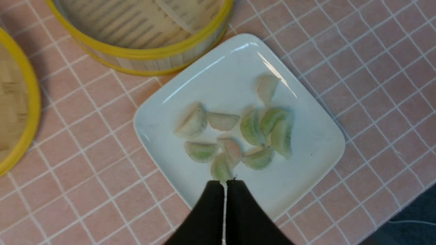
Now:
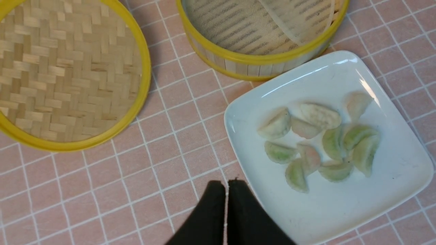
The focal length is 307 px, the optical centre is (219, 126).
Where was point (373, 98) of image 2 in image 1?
[280, 79]
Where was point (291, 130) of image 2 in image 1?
[208, 125]
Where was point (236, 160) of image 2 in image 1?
[157, 169]
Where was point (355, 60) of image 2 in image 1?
[257, 42]
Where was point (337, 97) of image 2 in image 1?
[248, 83]
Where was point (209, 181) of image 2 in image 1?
[133, 196]
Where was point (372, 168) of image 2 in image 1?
[291, 149]
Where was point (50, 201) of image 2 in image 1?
out of view
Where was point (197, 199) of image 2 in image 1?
[124, 218]
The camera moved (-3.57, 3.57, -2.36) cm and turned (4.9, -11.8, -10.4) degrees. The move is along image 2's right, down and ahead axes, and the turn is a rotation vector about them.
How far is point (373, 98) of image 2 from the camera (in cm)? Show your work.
In image 1: (280, 79)
Lens distortion: small
With the camera's turn undone = (280, 79) rotated by (-4.9, 11.8, 10.4) degrees = (354, 122)
Disparity in y = 122 - 98 = 24 px
Pixels from centre = 122 - 126 = -4 px
Depth = (focal length * move down - pixels from centre * move ahead) / disparity = (307 * 3.57 - (-4) * (-2.36)) / 24 = (1095.99 - 9.44) / 24 = 1086.55 / 24 = 45.3 cm
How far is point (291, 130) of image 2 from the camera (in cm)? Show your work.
In image 1: (208, 125)
Lens distortion: small
With the camera's turn undone = (208, 125) rotated by (-4.9, 11.8, 10.4) degrees = (269, 155)
Disparity in y = 155 - 130 = 25 px
Pixels from centre = 155 - 126 = 29 px
Depth = (focal length * move down - pixels from centre * move ahead) / disparity = (307 * 3.57 - 29 * (-2.36)) / 25 = (1095.99 - (-68.44)) / 25 = 1164.43 / 25 = 46.6 cm
